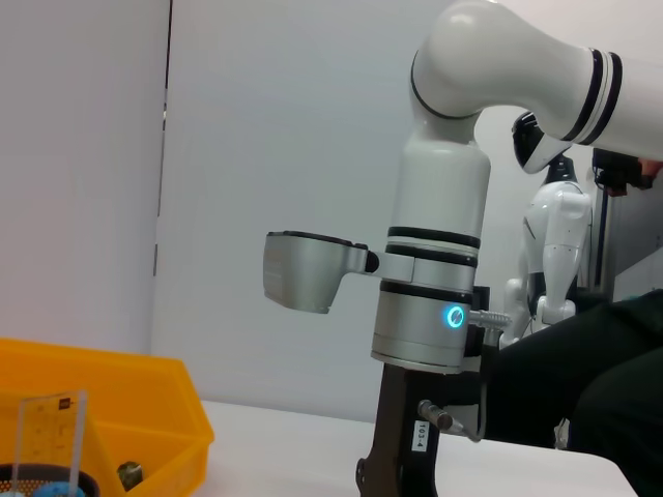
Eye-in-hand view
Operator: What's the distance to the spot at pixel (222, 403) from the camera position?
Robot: 0.831 metres
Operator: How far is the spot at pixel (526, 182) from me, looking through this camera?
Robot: 2.695 metres
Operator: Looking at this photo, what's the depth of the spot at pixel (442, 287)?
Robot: 0.409 metres
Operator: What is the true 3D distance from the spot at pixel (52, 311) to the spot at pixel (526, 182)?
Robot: 2.359 metres
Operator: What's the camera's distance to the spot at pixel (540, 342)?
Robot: 1.246 metres
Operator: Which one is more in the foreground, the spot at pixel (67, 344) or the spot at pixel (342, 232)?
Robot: the spot at pixel (67, 344)
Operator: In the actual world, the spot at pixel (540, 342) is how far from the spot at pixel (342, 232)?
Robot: 0.621 metres
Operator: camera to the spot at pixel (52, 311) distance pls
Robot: 0.660 metres
